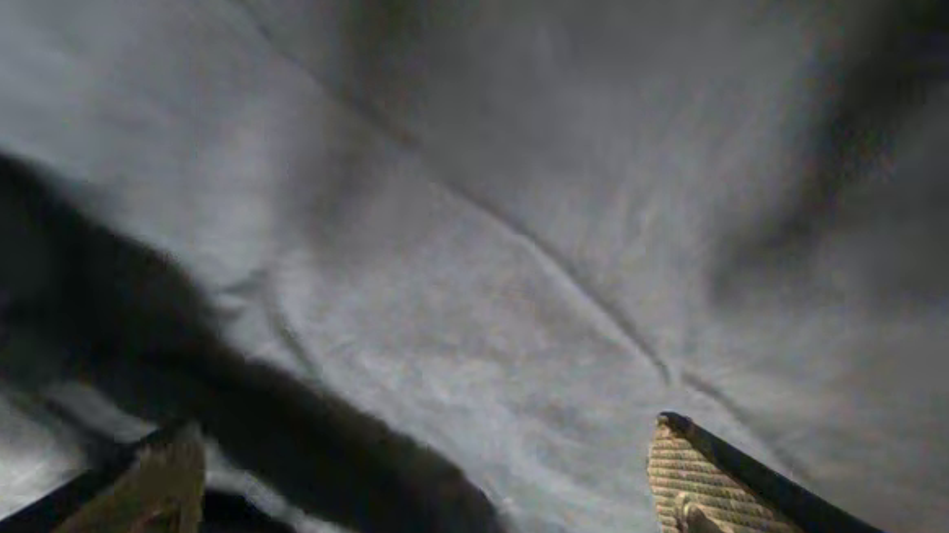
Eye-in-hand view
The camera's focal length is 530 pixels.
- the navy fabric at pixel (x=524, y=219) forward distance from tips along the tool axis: 0.038 metres
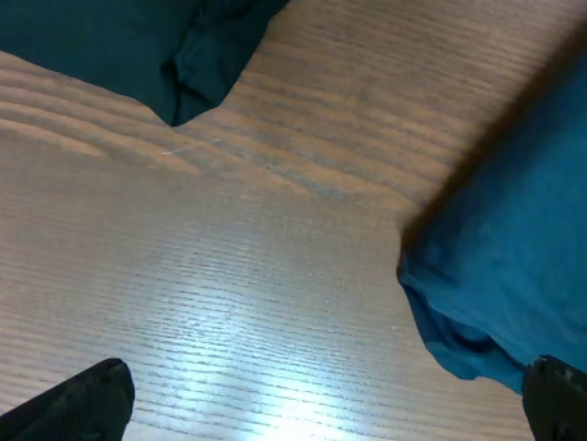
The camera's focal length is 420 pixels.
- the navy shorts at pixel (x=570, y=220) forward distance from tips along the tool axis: 0.187 metres
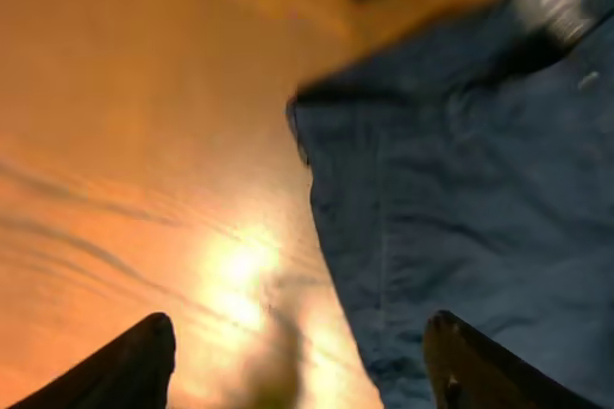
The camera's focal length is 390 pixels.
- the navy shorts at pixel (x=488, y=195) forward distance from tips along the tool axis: 0.202 metres
